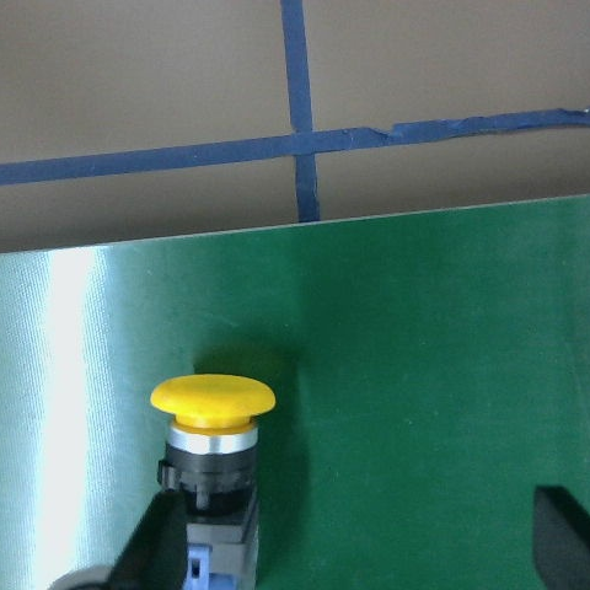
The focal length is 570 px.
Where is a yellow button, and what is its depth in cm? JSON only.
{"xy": [205, 402], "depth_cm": 18.4}
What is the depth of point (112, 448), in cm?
20.5
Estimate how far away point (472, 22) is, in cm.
26.2
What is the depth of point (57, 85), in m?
0.27
